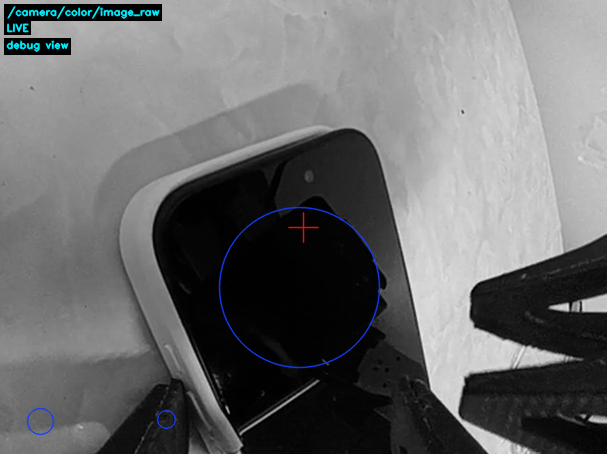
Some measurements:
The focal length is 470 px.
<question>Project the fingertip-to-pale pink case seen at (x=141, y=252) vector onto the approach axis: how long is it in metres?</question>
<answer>0.01 metres</answer>
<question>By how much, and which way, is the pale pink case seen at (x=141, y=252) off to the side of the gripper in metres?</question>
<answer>left by 0.03 metres</answer>
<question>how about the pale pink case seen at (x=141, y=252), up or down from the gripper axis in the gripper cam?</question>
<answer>up</answer>
